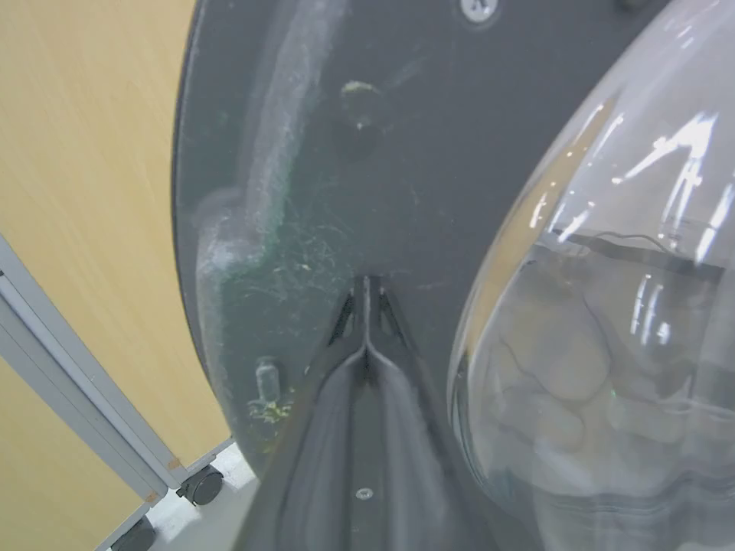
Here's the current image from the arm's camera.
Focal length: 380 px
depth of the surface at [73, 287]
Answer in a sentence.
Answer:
The camera is 446 mm from the surface at [73, 287].
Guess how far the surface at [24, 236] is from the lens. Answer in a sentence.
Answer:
That's 399 mm.
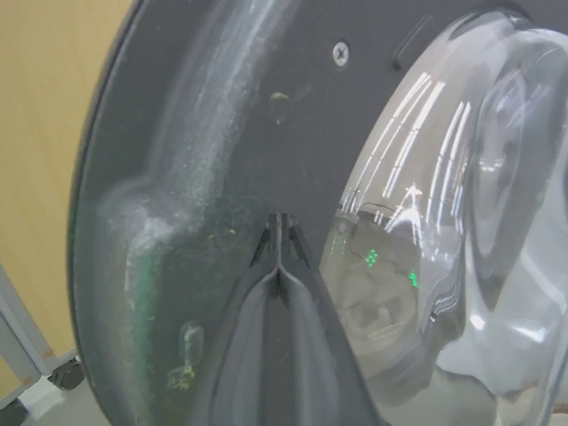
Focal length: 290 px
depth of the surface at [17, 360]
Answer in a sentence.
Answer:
The camera is 567 mm from the surface at [17, 360].
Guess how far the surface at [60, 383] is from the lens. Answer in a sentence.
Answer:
That's 645 mm.
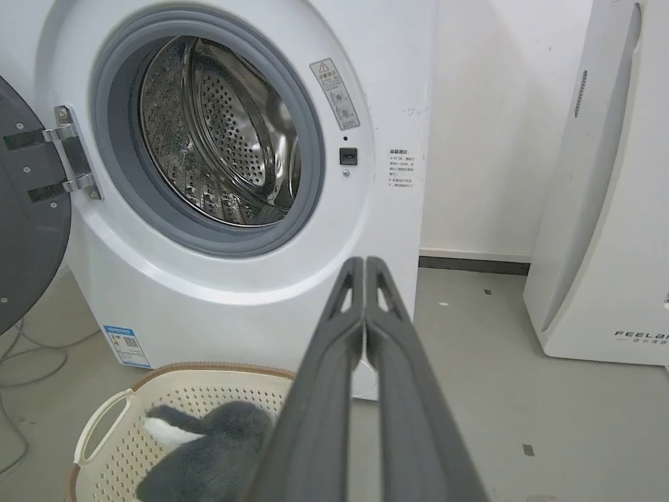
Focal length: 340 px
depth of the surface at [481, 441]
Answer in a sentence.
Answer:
The camera is 585 mm from the surface at [481, 441].
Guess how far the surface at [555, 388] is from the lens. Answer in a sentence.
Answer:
That's 661 mm.
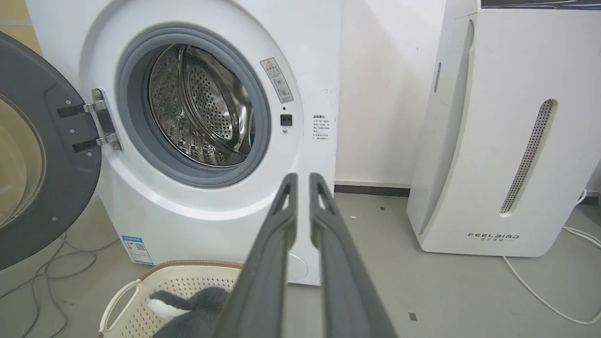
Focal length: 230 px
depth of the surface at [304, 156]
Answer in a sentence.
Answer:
The camera is 456 mm from the surface at [304, 156].
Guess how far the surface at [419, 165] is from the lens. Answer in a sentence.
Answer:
That's 764 mm.
